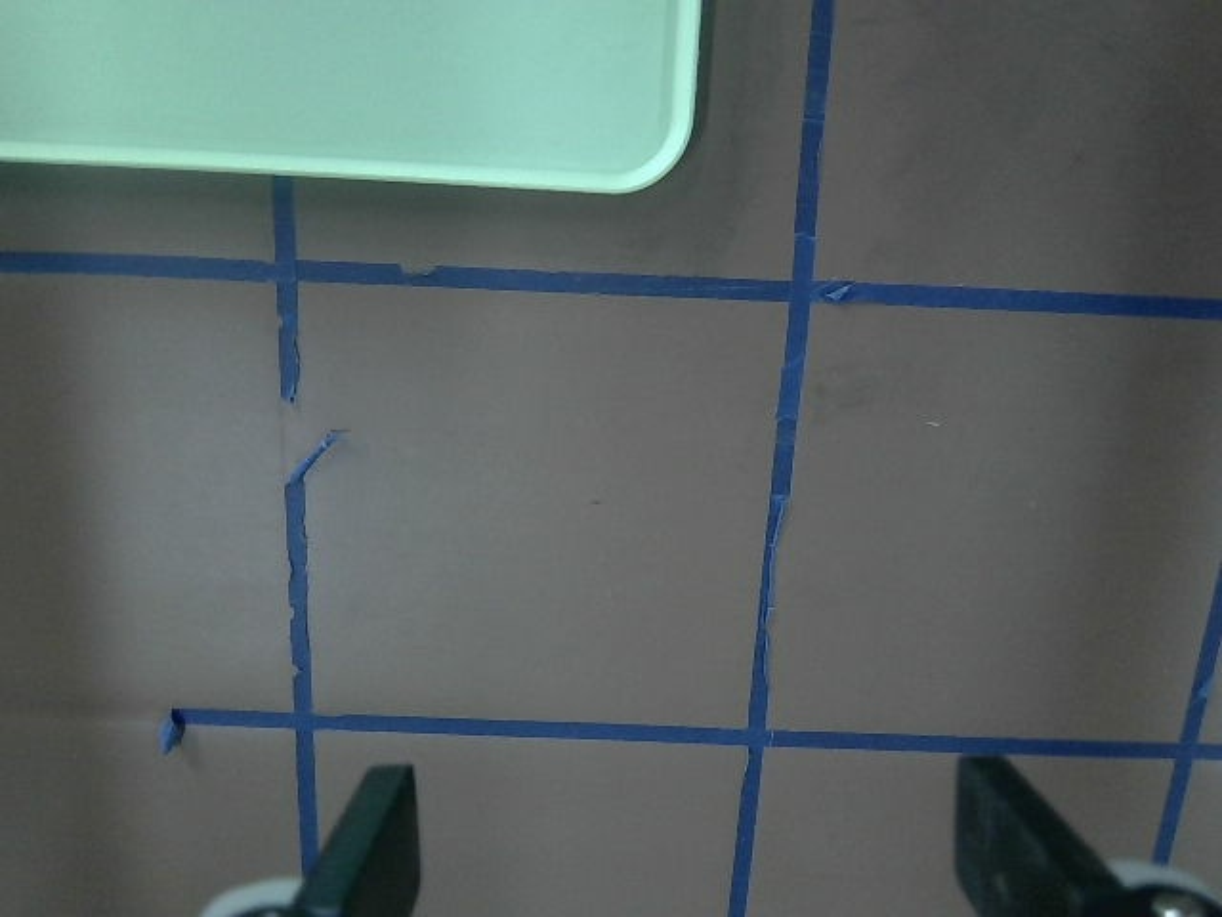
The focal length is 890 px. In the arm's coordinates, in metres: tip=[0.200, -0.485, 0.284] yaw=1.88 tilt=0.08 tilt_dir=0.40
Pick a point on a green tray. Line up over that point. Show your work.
Green tray: pixel (516, 94)
Spot straight below the gripper: (638, 471)
Offset right in the image ≈ -0.052 m
Offset up in the image ≈ 0.177 m
Image right, in the arm's axes = (cos(yaw), sin(yaw)) = (cos(1.88), sin(1.88)) = (-0.304, 0.953)
Image up, in the arm's axes = (-sin(yaw), cos(yaw)) = (-0.953, -0.304)
Move = offset right × image right + offset up × image up = -0.052 × (-0.304, 0.953) + 0.177 × (-0.953, -0.304) = (-0.153, -0.103) m
Goal = tip + move = (0.200, -0.485) + (-0.153, -0.103) = (0.047, -0.588) m
Distance to move = √((-0.153)² + (-0.103)²) = 0.184 m
Lined up before the move (within 0.02 m)? 0.184 ≥ 0.02, so no
